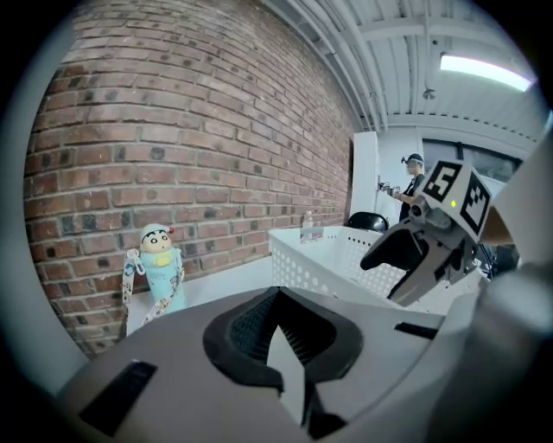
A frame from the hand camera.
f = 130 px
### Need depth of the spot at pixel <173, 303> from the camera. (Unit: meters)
0.217

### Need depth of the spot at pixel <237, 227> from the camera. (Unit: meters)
0.500

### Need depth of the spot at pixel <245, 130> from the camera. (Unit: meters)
0.441

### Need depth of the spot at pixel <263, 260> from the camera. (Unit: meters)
0.595

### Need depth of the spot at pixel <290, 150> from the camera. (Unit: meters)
0.638

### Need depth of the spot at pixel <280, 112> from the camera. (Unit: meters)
0.538

